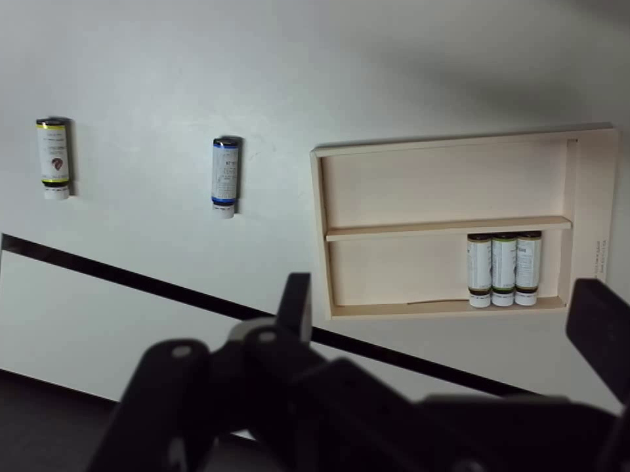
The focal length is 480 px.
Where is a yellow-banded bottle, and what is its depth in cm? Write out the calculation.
Location: (53, 153)
Edge pixels: (52, 117), (54, 199)
Apparent span = √((54 − 52)² + (199 − 117)²) = 82 px
Physical span ≈ 8.3 cm
Depth = focal length × physical span / apparent span = 480 × 8.3 / 82 = 48.6 cm
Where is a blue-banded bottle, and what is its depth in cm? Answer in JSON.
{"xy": [226, 173], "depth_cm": 47.4}
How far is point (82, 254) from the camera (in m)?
0.521
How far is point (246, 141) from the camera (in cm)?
48.1
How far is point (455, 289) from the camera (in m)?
0.521
